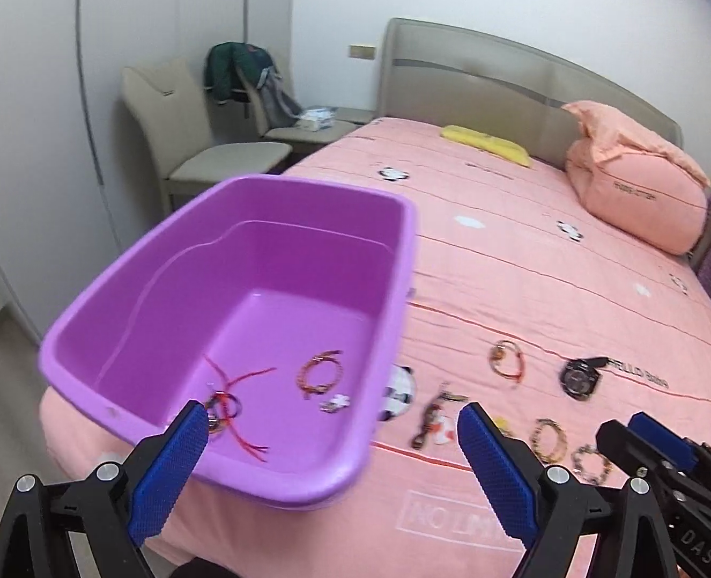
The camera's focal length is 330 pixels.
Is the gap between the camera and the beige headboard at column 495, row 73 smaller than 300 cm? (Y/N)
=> Y
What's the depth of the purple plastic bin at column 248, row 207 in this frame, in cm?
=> around 42.3 cm
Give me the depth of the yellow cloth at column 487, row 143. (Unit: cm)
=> around 142.9 cm
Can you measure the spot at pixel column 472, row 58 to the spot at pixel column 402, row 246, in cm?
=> around 172.3 cm
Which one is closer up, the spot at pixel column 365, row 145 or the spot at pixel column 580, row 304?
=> the spot at pixel column 580, row 304
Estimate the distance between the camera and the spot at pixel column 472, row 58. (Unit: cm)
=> around 136.7 cm
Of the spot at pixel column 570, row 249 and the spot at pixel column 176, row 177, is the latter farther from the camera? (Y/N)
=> Y
